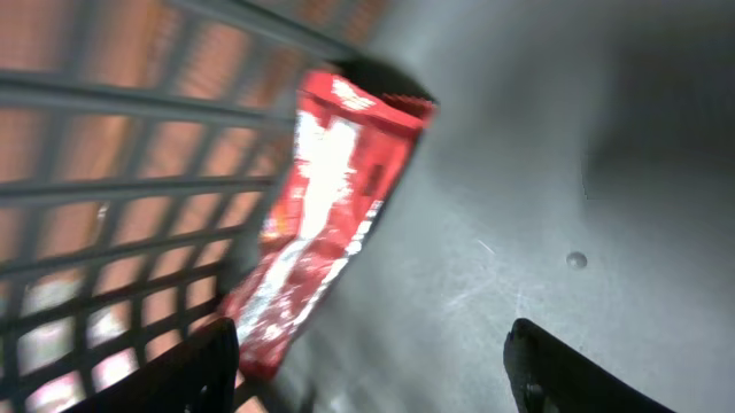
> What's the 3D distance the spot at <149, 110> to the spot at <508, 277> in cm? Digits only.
13.9
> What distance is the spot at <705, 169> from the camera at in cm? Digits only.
11.3
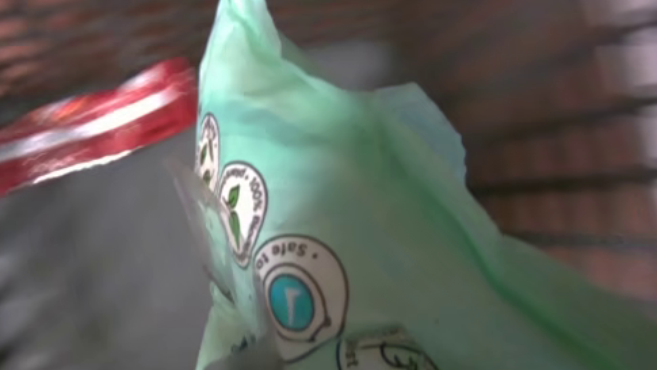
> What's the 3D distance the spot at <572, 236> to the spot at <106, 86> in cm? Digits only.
30.6
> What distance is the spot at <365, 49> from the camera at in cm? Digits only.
35.0
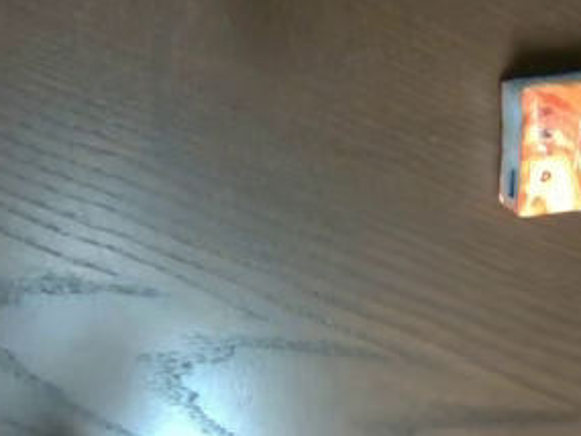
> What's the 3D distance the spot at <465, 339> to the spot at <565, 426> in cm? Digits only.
7.7
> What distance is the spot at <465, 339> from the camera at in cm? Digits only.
30.0
